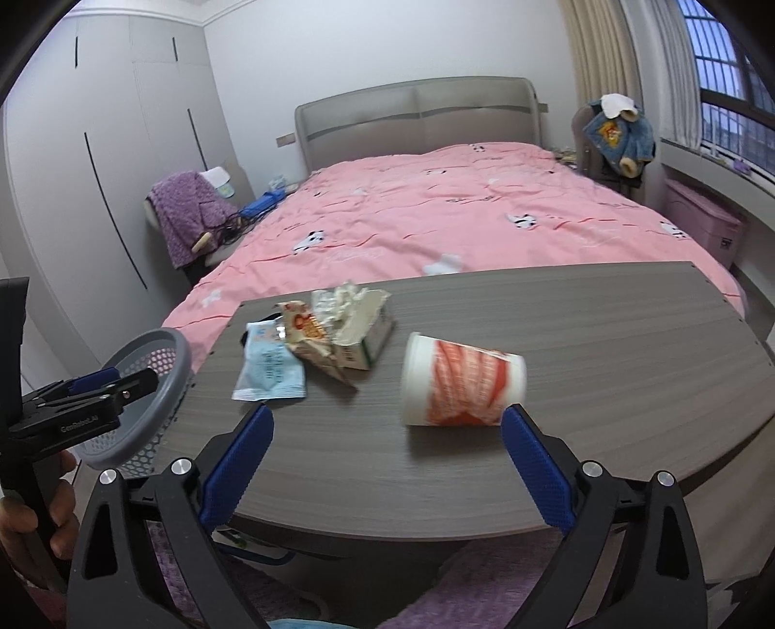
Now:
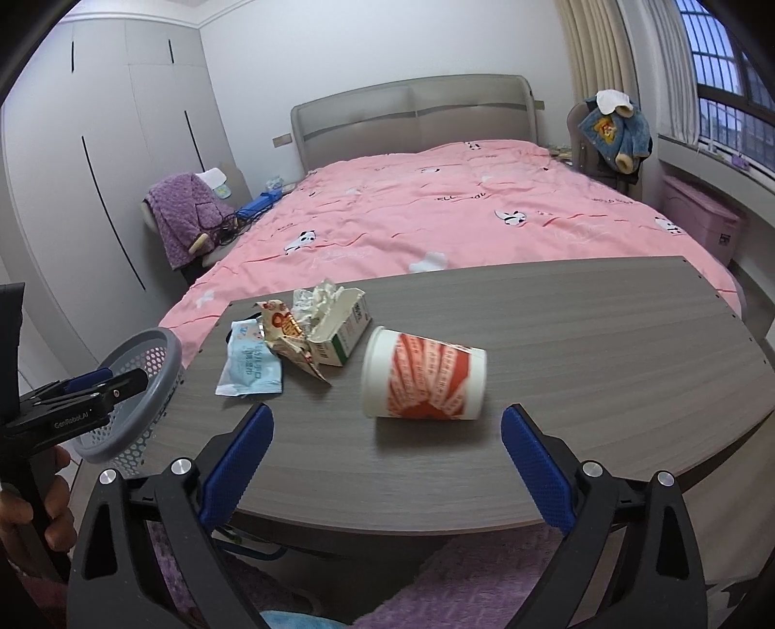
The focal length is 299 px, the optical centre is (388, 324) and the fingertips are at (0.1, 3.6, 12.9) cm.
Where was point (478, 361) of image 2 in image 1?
[517, 369]
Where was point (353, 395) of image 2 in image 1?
[382, 400]
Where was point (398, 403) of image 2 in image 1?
[438, 414]
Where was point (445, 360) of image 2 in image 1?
[485, 369]
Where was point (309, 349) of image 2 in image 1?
[333, 352]
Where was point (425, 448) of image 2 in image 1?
[459, 455]
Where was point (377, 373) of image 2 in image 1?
[417, 382]
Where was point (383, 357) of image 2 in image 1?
[422, 365]
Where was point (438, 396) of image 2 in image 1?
[479, 406]
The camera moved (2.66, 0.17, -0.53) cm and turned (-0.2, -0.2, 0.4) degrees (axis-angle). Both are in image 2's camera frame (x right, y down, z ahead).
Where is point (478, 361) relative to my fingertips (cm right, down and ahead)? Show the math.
In image 1: (517, 369)
Lens distortion: too large to triangulate
Estimated depth ≈ 19.6 cm
Right of the camera ≈ 6.2 cm
Down from the camera ≈ 2.5 cm
From the fingertips = (right, down, depth) - fingertips = (6.2, 2.5, 19.6) - (0.1, 3.6, 12.9) = (6.1, -1.1, 6.7) cm
Would closing now pinch that exact spot? no
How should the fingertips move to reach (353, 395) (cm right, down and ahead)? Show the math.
In image 1: (382, 400)
Lens distortion: small
With the camera's turn undone = (382, 400) rotated by (0.2, 0.2, -0.4) degrees = (384, 399)
Parallax in x = 384 - 353 = 31 px
Pixels from centre = 384 - 388 = -4 px
Depth = (focal length × move right - pixels from centre × move ahead) / parallax = (299 × 2.66 - (-4) × (-0.53)) / 31 = (795.34 - 2.12) / 31 = 793.22 / 31 = 25.6 cm
Right of the camera ≈ -3.0 cm
Down from the camera ≈ 6.3 cm
From the fingertips = (right, down, depth) - fingertips = (-3.0, 6.3, 25.6) - (0.1, 3.6, 12.9) = (-3.1, 2.7, 12.7) cm
Would closing now pinch that exact spot? no
